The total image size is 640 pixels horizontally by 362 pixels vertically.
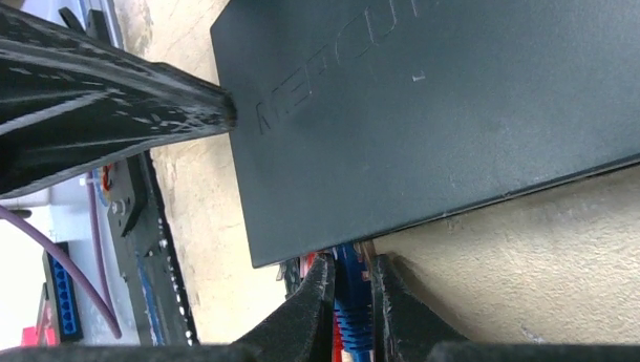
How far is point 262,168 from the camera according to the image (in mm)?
159

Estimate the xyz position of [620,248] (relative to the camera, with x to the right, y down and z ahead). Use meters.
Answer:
(0.064, 0.014, 0.090)

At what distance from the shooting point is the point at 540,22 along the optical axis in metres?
0.077

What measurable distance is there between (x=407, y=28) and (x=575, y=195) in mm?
53

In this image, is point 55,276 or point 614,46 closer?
point 614,46

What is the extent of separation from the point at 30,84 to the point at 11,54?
0.039ft

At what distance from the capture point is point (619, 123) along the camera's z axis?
0.067 metres

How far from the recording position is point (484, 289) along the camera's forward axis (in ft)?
0.389

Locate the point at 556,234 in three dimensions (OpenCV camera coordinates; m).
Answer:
(0.056, 0.013, 0.102)

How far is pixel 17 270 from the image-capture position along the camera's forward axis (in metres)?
2.322

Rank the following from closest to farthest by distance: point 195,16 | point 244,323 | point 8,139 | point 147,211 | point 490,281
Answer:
point 490,281
point 8,139
point 244,323
point 195,16
point 147,211

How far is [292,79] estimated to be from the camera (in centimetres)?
14.2

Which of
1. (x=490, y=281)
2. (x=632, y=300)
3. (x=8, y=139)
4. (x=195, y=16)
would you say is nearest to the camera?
(x=632, y=300)

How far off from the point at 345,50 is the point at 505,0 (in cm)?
4.7

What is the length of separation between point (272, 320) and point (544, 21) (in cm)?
7.2

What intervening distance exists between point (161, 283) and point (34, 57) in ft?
0.841

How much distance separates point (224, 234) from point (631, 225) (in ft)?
0.681

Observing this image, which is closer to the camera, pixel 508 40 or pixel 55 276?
pixel 508 40

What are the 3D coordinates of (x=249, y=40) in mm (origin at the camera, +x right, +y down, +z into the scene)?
(-24, -48, 163)

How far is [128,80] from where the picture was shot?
13.0 cm

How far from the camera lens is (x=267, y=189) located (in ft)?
0.518

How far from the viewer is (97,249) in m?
0.486
